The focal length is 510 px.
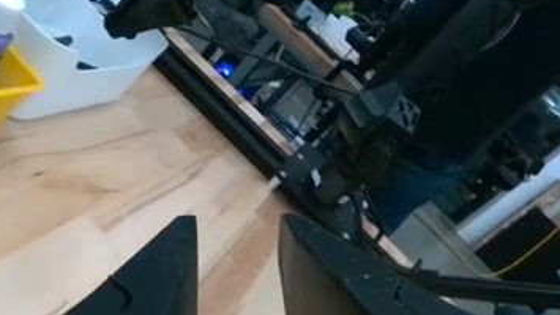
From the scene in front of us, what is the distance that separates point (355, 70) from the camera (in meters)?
1.918

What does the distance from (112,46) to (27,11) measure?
94mm

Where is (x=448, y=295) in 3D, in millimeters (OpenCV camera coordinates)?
(198, 165, 650)

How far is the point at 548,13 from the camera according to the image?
4.243ft

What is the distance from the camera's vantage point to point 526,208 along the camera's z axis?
4719 mm

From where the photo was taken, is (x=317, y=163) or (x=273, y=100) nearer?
(x=317, y=163)

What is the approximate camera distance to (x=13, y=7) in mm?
293

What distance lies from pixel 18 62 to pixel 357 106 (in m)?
0.406

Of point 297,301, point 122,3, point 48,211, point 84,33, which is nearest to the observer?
point 297,301

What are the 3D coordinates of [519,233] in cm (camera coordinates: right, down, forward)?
(202.9, 65.5, 475.7)

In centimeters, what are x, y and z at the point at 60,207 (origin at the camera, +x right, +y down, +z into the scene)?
(-15.9, 3.6, 35.1)

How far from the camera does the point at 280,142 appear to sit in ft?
2.576

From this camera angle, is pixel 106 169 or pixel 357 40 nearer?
pixel 106 169

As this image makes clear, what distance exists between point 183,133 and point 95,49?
13.9 centimetres

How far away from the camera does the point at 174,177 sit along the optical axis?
19.77 inches

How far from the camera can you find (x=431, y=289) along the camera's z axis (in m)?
0.655

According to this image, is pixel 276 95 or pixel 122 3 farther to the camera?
pixel 276 95

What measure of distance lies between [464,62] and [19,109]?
47.7 centimetres

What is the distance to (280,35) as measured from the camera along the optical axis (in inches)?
77.06

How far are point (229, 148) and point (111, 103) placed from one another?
0.182m

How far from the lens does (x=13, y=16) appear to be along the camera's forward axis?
29.7 centimetres

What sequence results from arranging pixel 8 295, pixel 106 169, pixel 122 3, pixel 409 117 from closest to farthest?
pixel 8 295 → pixel 106 169 → pixel 122 3 → pixel 409 117

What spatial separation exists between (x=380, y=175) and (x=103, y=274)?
0.408 metres
